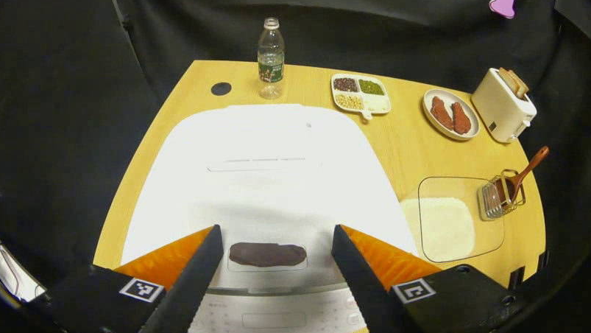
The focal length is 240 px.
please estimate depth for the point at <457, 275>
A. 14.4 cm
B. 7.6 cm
B.
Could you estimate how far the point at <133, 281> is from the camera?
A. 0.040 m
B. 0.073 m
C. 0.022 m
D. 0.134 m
B.
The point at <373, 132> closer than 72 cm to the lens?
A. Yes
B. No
A.
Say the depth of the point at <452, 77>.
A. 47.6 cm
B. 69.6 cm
B.
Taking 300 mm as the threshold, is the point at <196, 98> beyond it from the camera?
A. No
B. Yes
B.
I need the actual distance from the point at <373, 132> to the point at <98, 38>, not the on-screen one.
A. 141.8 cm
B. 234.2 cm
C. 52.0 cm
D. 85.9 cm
D.
